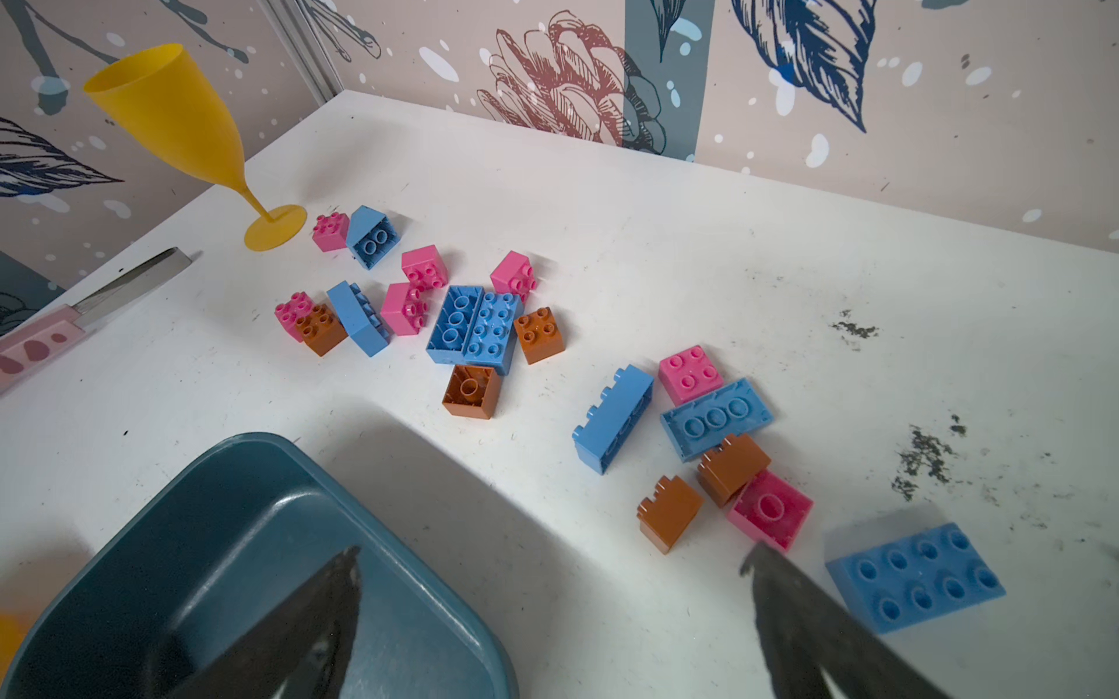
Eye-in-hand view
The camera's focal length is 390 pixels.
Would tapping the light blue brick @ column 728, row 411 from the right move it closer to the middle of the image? yes
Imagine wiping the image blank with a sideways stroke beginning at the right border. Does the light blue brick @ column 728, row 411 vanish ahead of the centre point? yes
